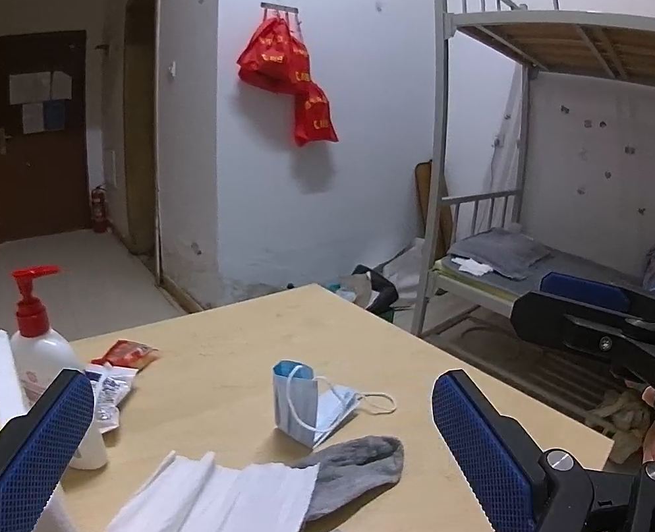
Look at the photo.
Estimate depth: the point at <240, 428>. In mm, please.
396 millimetres.
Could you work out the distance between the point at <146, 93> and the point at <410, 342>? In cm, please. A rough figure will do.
256 centimetres.
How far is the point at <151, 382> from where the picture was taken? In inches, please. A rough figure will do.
18 inches.
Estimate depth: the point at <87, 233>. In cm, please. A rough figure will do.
349 centimetres.
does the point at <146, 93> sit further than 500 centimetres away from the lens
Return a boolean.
False
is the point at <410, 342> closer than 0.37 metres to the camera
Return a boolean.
False
